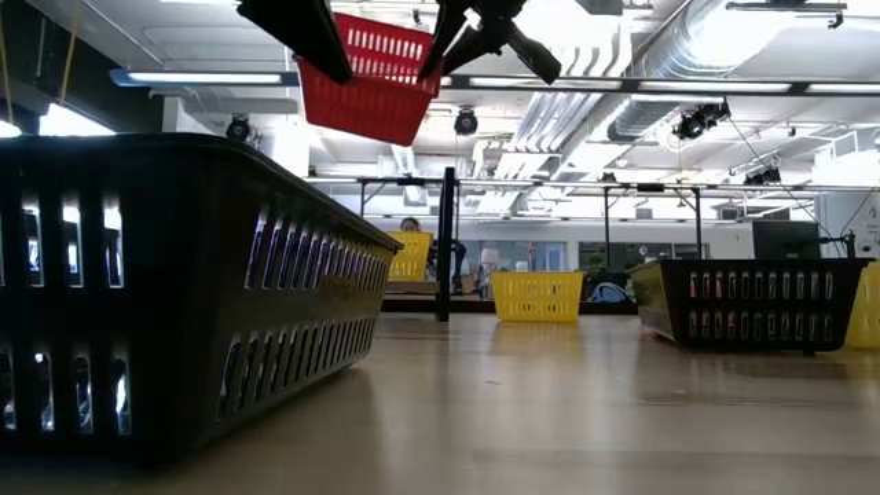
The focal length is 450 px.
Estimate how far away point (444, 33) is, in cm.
38.7
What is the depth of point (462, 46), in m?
0.40
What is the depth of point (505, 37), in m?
0.41
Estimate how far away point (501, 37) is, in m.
0.41
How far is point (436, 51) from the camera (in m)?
0.40
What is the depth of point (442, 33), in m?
0.39
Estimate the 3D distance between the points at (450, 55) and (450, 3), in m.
0.05
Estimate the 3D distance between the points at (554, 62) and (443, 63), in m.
0.10
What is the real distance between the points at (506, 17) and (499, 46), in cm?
2.4
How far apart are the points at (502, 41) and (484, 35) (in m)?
0.02
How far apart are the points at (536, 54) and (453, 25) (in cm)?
7.8
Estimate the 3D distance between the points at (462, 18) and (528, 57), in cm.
6.7
